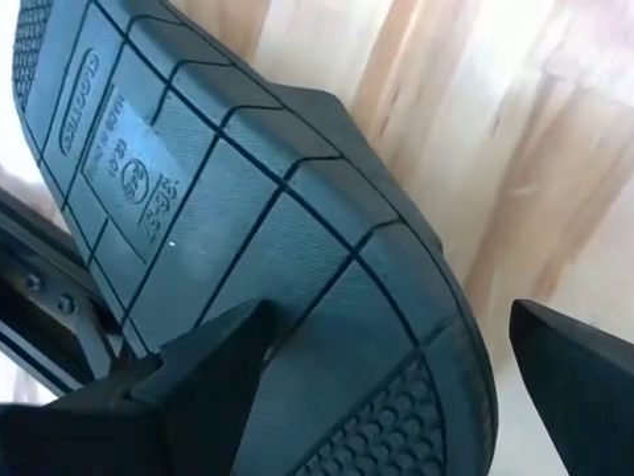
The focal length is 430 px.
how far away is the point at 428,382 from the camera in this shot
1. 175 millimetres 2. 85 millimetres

2

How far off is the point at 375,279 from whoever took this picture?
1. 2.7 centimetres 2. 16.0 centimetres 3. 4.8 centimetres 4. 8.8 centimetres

4

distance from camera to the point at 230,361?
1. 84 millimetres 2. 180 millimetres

1

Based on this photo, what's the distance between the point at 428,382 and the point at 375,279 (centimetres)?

2.3 centimetres

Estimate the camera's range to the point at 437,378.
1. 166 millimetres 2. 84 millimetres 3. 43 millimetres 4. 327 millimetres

2

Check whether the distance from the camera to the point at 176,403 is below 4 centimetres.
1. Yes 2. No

2

